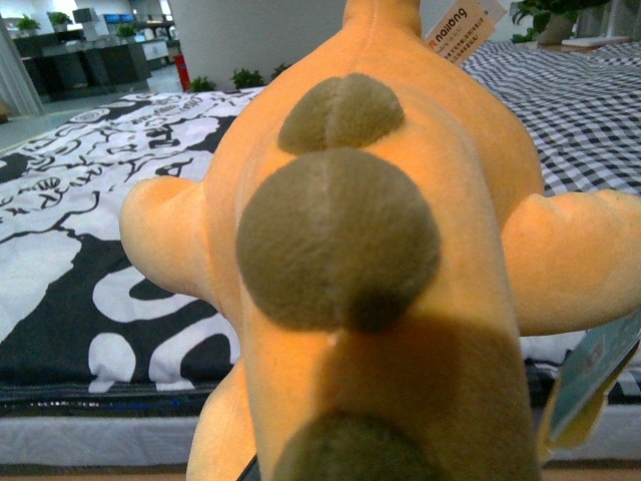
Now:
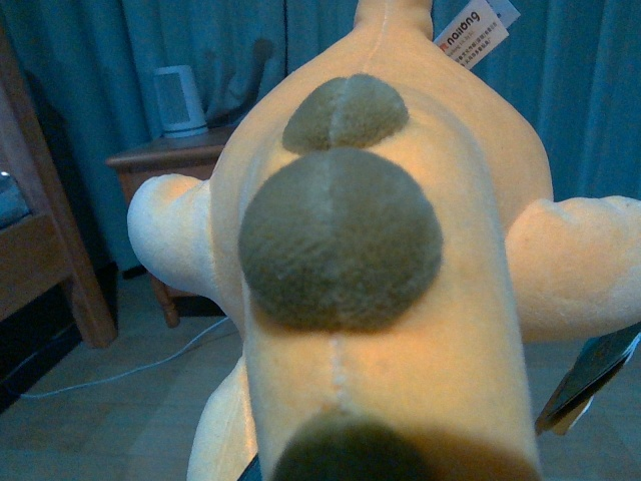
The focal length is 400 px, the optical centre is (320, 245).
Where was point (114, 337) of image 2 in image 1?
hidden
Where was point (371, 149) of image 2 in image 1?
moved
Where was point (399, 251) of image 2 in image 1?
moved
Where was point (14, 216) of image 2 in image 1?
out of view
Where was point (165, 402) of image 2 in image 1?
hidden
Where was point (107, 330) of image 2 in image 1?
hidden
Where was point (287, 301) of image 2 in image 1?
on the gripper
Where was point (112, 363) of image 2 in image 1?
hidden
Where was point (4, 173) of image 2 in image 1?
out of view
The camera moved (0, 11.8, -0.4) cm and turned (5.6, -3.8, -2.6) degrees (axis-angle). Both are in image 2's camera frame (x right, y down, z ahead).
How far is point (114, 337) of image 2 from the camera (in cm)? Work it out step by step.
Same point in image 1: hidden, so can't triangulate
Depth: about 111.0 cm
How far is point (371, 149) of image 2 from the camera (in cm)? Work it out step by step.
Same point in image 1: it moved, so can't triangulate
Depth: about 6.4 cm
